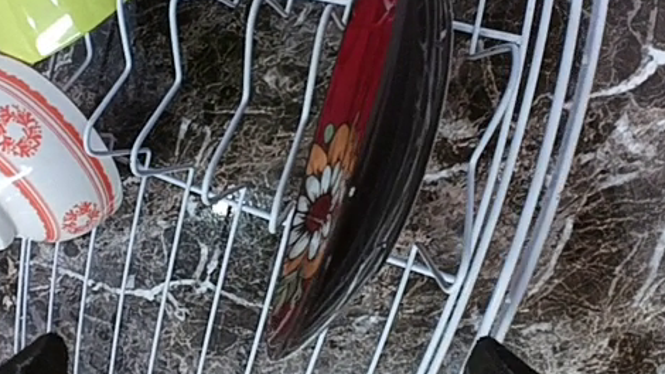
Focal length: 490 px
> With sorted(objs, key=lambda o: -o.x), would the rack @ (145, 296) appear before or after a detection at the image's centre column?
after
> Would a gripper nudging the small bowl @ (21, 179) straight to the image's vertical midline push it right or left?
right
